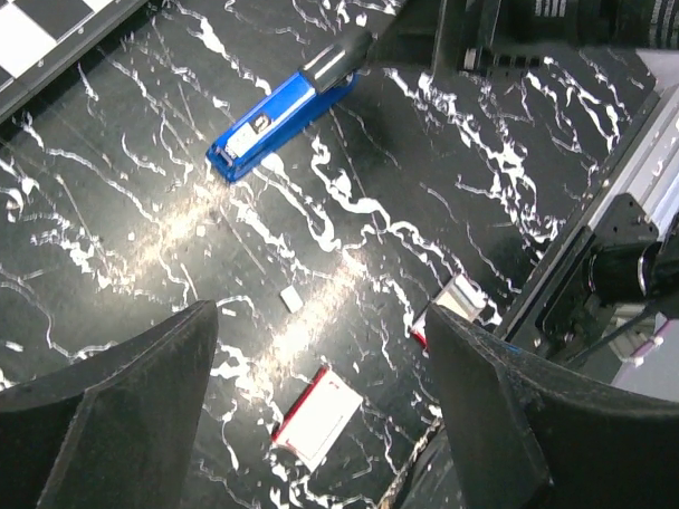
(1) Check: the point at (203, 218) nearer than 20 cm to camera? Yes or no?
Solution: No
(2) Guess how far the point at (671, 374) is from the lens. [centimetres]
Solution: That's 50.1 cm.
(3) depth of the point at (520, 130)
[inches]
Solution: 17.8 in.
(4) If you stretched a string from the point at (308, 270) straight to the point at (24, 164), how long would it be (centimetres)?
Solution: My estimate is 21.5 cm.
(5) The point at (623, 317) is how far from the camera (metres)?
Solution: Roughly 0.465 m from the viewpoint.
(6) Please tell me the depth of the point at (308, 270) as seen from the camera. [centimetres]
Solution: 35.6 cm from the camera.
